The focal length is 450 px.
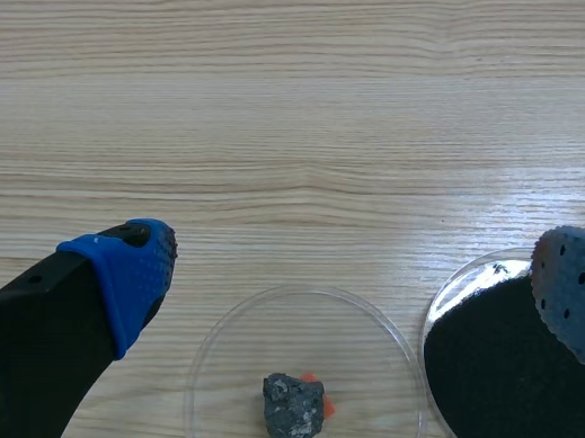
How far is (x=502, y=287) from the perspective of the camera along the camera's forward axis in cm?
18.7

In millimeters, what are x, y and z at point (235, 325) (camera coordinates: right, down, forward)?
(-25, 47, 193)

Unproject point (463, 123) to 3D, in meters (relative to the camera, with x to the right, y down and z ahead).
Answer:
(0.089, -0.050, 0.229)

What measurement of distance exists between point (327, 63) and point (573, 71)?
0.439ft

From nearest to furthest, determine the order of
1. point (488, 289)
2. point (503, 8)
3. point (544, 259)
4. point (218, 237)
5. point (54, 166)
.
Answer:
point (544, 259) → point (488, 289) → point (218, 237) → point (54, 166) → point (503, 8)

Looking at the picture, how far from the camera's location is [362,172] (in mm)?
221

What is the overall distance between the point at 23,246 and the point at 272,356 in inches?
5.36

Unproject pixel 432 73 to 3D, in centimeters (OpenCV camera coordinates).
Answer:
(7.7, -8.0, 24.4)

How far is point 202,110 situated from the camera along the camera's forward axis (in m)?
0.246

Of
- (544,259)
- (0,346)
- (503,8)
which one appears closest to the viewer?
(0,346)

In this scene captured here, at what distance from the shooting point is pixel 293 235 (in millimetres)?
210

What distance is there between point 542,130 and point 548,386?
0.420ft

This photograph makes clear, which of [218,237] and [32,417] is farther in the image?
[218,237]

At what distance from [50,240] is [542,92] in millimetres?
265

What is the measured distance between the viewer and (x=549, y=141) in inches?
8.70

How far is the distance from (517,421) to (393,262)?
80 mm

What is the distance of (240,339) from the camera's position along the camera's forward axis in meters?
0.190

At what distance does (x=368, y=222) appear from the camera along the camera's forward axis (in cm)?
21.0

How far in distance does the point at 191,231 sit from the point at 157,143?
2.24 inches

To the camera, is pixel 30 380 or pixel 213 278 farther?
pixel 213 278

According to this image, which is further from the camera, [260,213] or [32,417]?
[260,213]

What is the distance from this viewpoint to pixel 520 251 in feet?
0.647

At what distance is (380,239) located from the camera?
0.205 meters
